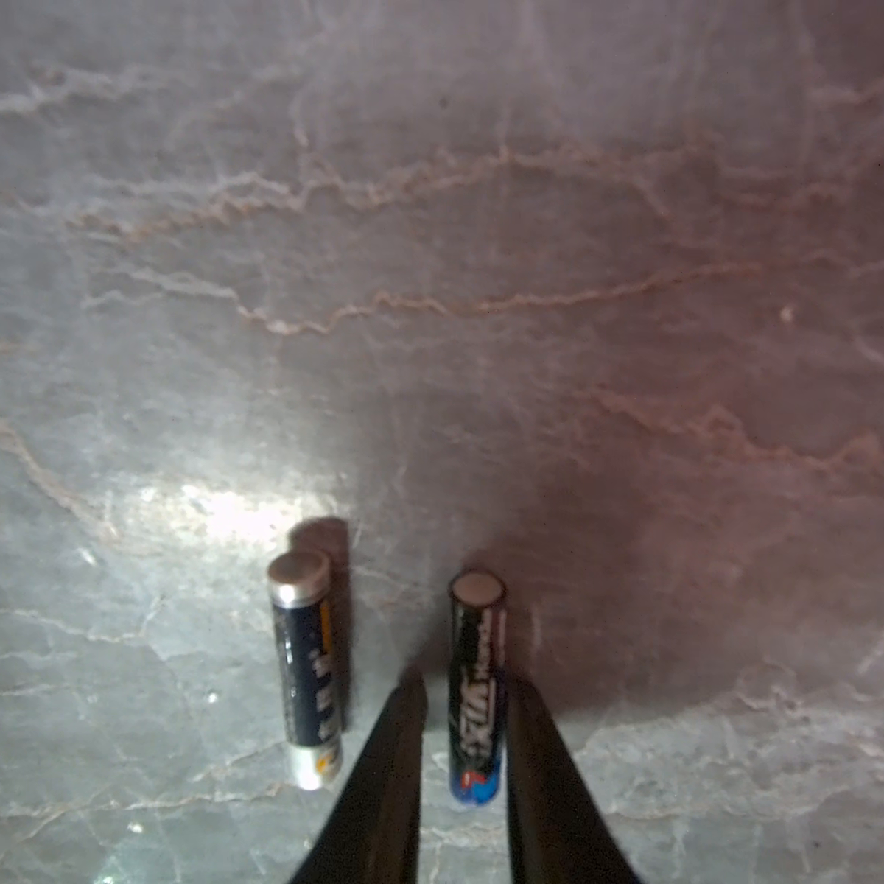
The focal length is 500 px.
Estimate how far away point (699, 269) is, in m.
0.069
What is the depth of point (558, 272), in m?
0.069
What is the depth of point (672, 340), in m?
0.072
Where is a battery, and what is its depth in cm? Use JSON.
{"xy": [300, 572], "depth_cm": 7.9}
